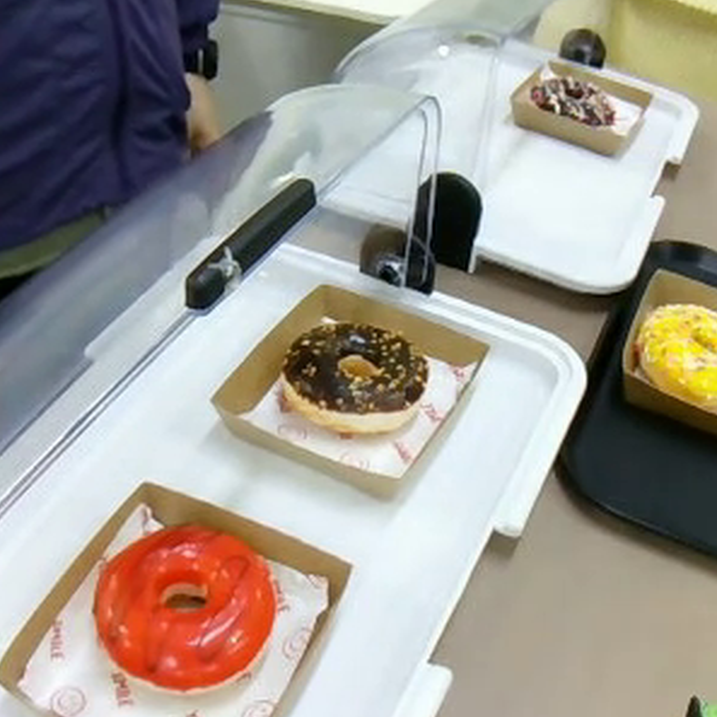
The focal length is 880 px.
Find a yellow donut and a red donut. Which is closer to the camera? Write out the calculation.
Yellow donut: pixel (698, 356), depth ≈ 58.7 cm
Red donut: pixel (182, 597), depth ≈ 43.0 cm
Comparison: 43.0 < 58.7
Closer: red donut
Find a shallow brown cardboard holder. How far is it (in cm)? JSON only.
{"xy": [334, 302], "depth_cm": 60.4}
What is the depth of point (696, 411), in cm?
57.3
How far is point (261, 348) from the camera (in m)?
0.555
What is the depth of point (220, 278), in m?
0.328
